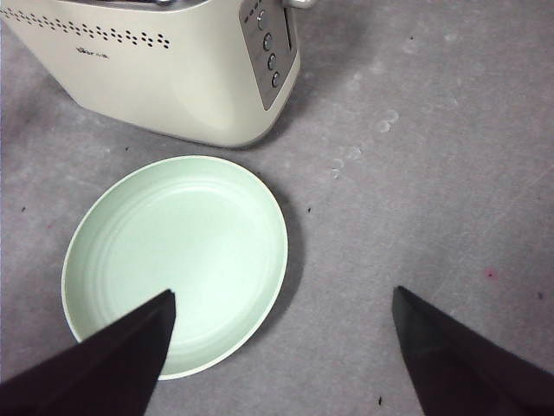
Q1. In three-dimensional space, how far apart are pixel (385, 357) and the plate at (174, 261)? (in centimetres) Roughly is fine. Leave out the unit.
A1. 20

Q2. What's the depth of the plate at (174, 261) in this frame? (in centimetres) Roughly is fine. Leave out the unit.
A2. 36

Q3. Say the depth of pixel (13, 219). (in centimetres) Roughly is fine. Leave out the unit.
A3. 41

Q4. Compare the depth of pixel (56, 240) and pixel (143, 387). Which is farther?
A4. pixel (56, 240)

Q5. Looking from the camera, how much further away is pixel (338, 25) than pixel (385, 357)? (in centimetres) Roughly is fine. Leave out the unit.
A5. 17

Q6. Based on this photo, what's the distance between pixel (311, 331) and pixel (338, 25)? (in centimetres) Roughly is fine. Leave out the unit.
A6. 36

Q7. Which of pixel (311, 331) and pixel (183, 38) is the camera farther from?
A7. pixel (311, 331)

Q8. how far between pixel (13, 219) and pixel (56, 240)
(in centimetres) Roughly is fine. Leave out the unit.
A8. 6

